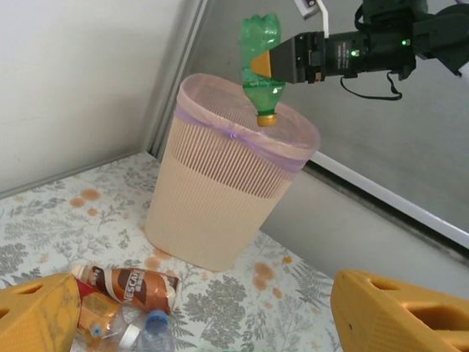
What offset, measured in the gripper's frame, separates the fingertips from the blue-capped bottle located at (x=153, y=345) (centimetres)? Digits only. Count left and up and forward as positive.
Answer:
+6.5, -34.0, +22.7
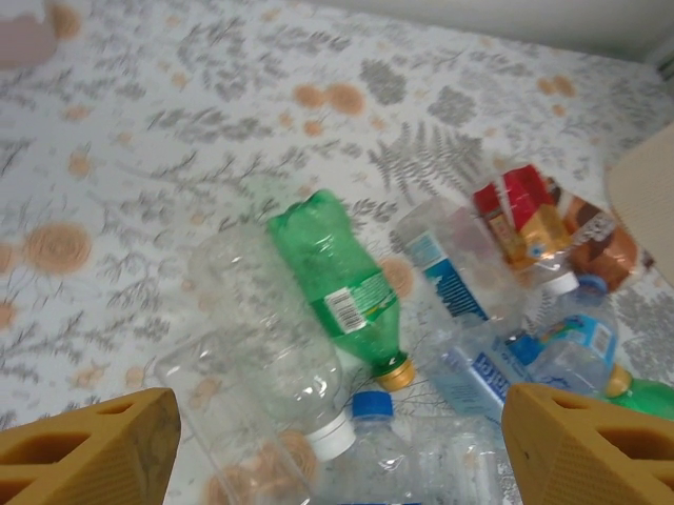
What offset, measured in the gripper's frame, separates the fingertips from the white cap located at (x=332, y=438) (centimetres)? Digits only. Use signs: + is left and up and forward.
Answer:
+0.3, -15.0, +11.9
